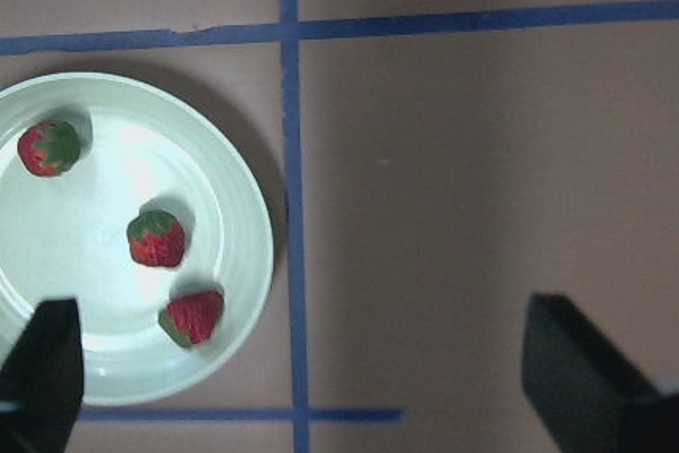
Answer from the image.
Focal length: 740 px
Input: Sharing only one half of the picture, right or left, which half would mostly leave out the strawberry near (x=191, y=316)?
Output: right
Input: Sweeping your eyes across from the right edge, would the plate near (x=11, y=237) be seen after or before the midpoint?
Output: after
